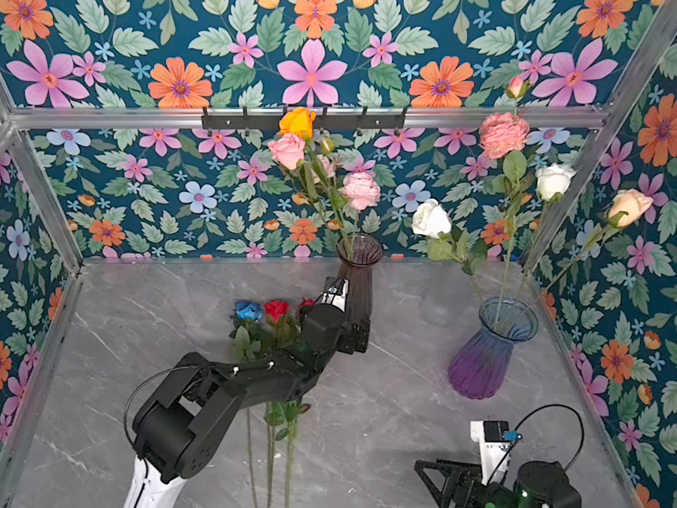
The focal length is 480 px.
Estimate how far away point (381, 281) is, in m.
1.180
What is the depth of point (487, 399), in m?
0.966
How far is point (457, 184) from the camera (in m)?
1.094
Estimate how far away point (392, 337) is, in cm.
107.4
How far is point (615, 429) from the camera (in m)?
0.962
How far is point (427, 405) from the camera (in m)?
0.971
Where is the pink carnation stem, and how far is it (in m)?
(506, 138), 0.758 m
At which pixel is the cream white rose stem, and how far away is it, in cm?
(628, 204), 71.8 cm
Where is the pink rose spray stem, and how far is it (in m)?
(290, 152), 0.804 m
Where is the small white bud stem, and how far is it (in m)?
(553, 180), 0.747 m
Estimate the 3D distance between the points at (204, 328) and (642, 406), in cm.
88.3
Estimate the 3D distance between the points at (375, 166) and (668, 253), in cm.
56.2
